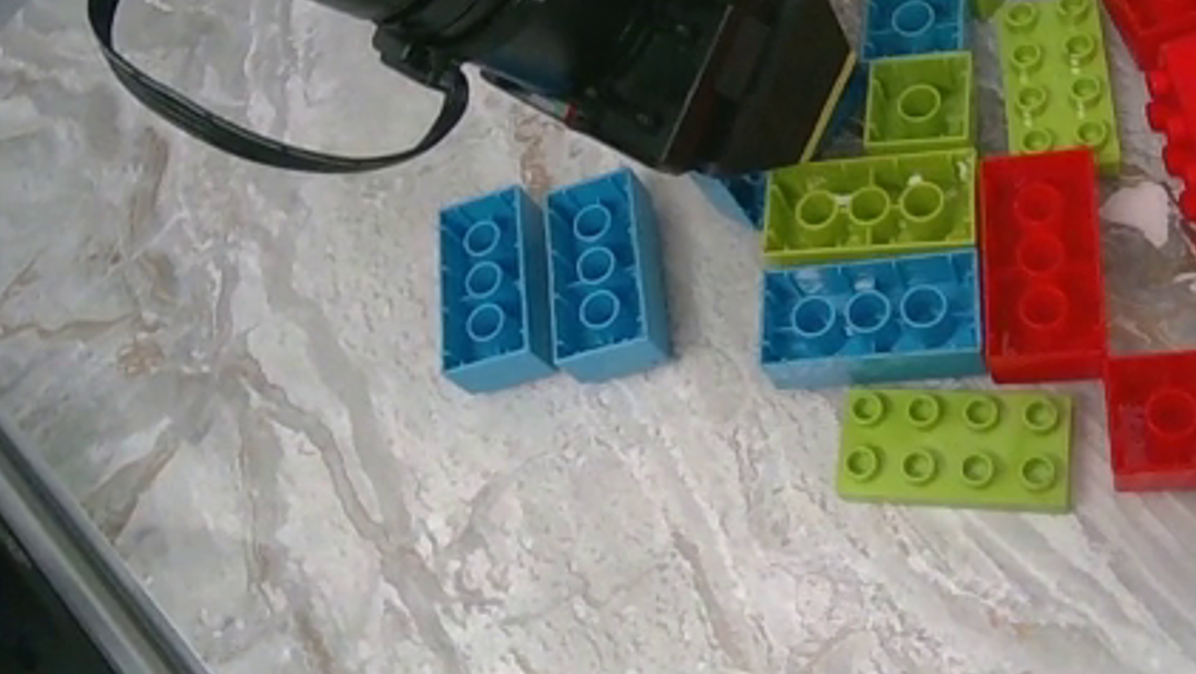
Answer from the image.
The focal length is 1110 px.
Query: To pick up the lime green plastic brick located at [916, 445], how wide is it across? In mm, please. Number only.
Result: 32
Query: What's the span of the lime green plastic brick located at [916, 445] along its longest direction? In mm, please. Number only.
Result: 62
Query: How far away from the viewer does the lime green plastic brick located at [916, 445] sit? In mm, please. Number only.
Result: 312
